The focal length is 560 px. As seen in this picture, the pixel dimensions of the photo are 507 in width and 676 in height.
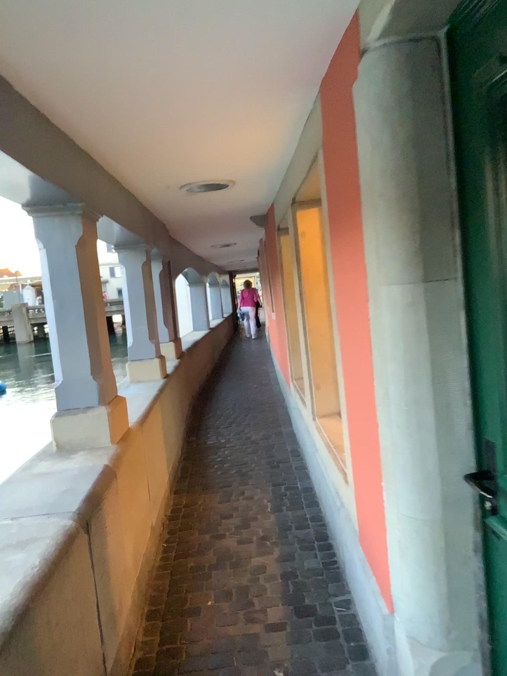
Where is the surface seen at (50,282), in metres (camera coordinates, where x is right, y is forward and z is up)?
(-0.93, 2.59, 0.22)

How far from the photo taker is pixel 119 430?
8.77 ft

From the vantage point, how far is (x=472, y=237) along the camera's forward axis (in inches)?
52.1

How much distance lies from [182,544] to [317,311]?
1.55m

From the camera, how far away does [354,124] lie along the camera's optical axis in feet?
5.30

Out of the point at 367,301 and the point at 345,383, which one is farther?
the point at 345,383

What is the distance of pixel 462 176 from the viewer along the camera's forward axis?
1.32 metres

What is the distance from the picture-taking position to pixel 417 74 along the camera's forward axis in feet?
4.56

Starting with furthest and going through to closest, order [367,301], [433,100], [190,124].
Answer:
[190,124] > [367,301] > [433,100]

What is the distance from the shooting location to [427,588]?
1.53 meters

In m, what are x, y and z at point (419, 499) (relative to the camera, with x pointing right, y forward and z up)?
(0.45, 1.51, -0.45)

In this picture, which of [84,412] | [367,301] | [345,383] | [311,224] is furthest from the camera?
[311,224]

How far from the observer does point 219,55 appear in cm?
166

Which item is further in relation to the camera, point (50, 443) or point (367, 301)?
point (50, 443)

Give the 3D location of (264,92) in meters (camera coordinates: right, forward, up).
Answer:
(0.04, 2.02, 0.85)

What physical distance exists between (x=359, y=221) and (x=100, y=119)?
1066 mm

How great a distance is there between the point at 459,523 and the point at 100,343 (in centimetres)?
185

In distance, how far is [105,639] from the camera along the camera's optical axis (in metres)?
1.90

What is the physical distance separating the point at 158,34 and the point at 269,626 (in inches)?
85.7

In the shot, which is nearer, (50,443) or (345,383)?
(345,383)

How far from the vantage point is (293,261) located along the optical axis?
142 inches

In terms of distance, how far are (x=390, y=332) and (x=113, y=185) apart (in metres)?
2.23

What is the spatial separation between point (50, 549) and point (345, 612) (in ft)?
4.36
